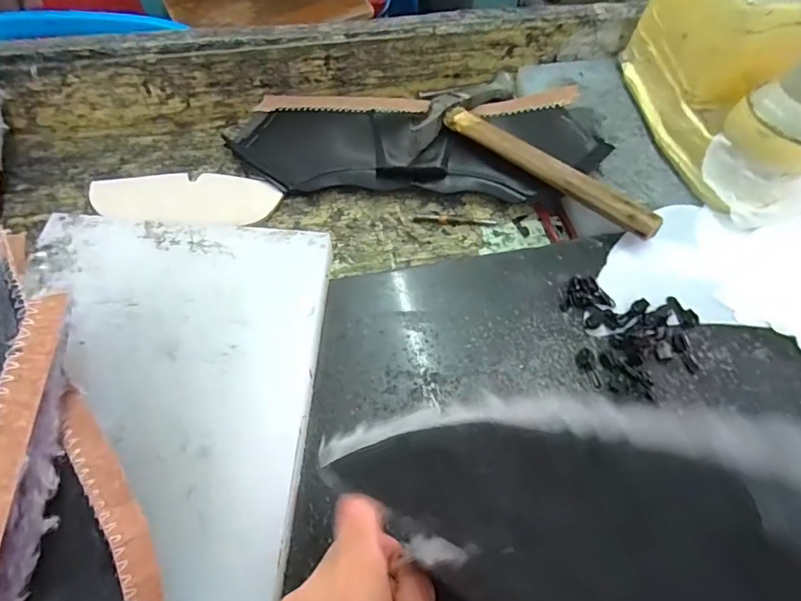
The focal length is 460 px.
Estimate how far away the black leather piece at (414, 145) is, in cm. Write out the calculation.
Edges: (225, 133), (613, 150)
Real size ≈ 35.6 cm
Apparent size = √((613 − 225)² + (150 − 133)²) = 388 px
Depth = focal length × real size / apparent size = 460 × 35.6 / 388 = 42.2 cm
